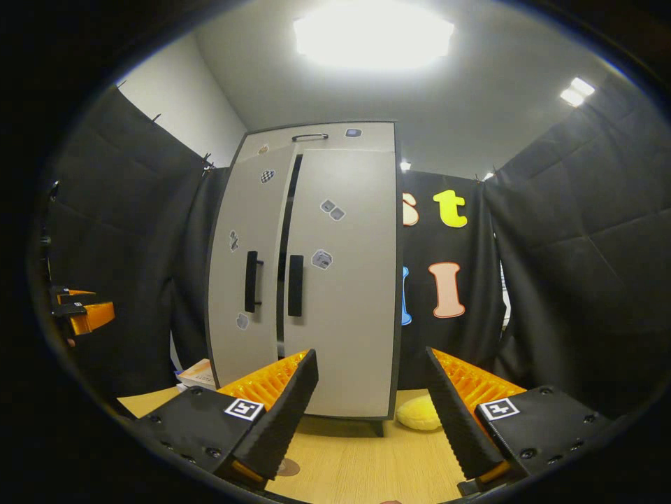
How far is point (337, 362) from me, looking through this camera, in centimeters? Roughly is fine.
45
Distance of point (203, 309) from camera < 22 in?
no
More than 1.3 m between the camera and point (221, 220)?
no
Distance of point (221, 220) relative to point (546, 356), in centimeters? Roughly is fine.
132
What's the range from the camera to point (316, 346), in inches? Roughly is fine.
18
